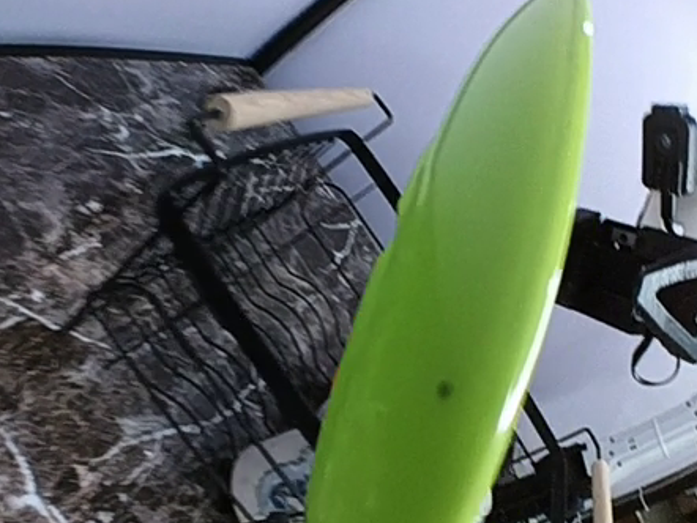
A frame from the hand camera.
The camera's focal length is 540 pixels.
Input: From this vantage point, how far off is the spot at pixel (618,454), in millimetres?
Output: Roughly 595 mm.
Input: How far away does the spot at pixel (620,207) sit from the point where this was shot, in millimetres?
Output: Roughly 739 mm.
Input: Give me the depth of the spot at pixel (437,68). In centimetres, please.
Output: Roughly 78.6 cm.
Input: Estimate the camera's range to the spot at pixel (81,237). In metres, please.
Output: Roughly 0.381 m.
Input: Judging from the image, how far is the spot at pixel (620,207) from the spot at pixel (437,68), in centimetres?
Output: Roughly 34.7 cm.
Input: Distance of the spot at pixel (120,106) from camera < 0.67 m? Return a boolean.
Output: True
